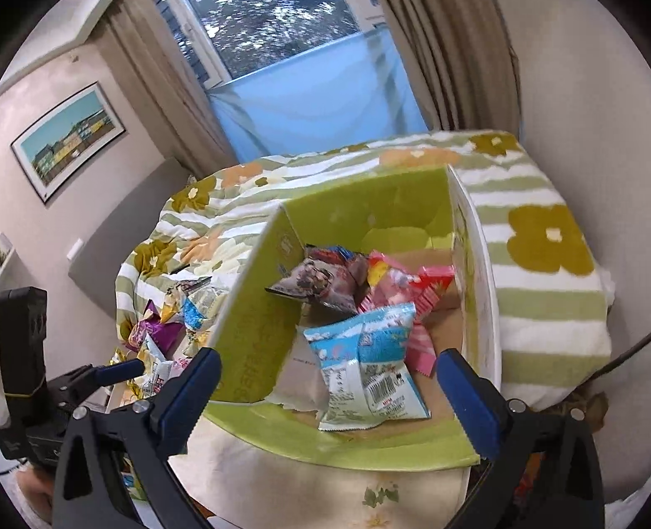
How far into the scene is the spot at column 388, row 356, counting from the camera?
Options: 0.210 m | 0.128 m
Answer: 0.210 m
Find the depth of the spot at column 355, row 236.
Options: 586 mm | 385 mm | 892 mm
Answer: 385 mm
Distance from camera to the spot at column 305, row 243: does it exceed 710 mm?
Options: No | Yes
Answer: No
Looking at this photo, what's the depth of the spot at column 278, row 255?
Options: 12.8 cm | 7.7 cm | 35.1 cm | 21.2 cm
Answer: 35.1 cm
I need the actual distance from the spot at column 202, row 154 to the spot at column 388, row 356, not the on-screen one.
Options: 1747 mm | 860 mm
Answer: 1747 mm
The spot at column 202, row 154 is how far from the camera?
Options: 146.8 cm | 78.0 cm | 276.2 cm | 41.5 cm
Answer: 146.8 cm
